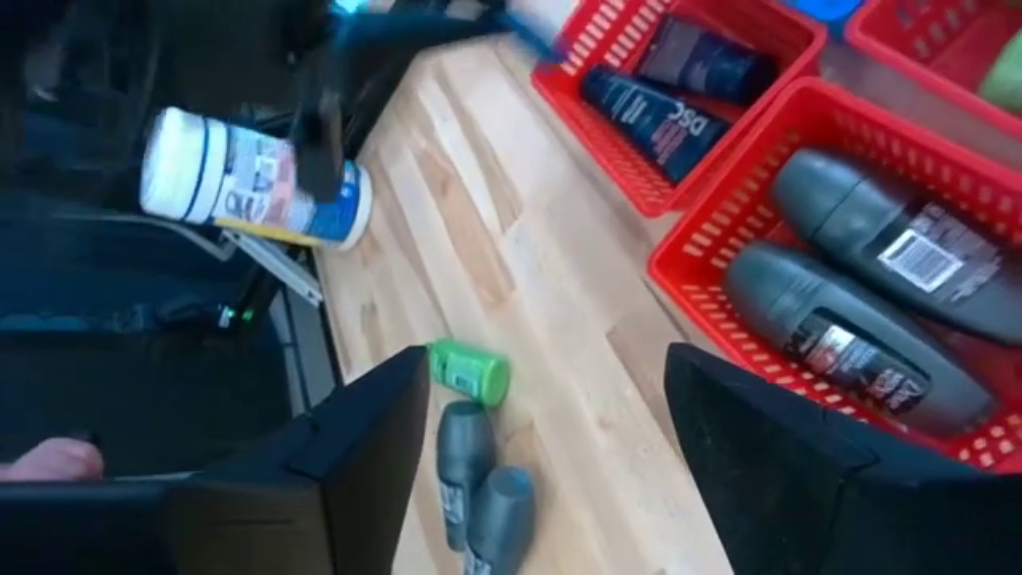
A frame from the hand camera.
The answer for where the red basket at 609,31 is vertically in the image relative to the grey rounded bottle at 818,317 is up.
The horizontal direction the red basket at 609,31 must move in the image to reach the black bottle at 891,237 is right.
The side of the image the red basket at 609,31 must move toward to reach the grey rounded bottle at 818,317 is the right.
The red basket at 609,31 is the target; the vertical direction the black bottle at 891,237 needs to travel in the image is up.
